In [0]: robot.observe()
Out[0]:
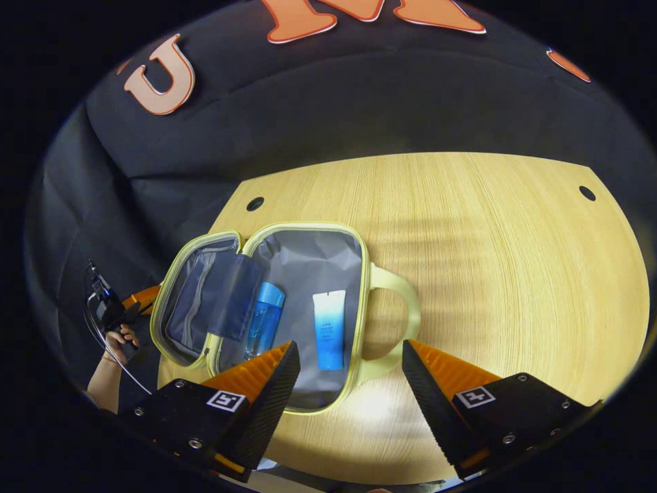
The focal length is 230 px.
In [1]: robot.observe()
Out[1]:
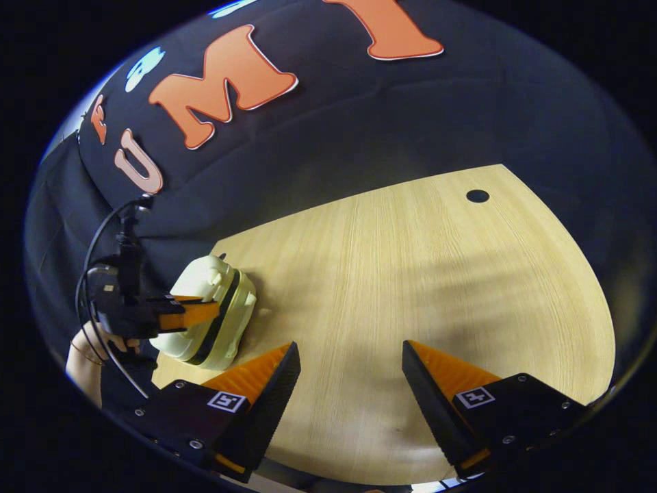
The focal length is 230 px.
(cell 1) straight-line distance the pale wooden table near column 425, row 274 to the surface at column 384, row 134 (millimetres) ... 351
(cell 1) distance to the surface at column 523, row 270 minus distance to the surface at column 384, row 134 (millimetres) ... -187
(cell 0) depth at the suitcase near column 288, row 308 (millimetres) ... 324
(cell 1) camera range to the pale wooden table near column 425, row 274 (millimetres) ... 336
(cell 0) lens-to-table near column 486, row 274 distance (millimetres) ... 255
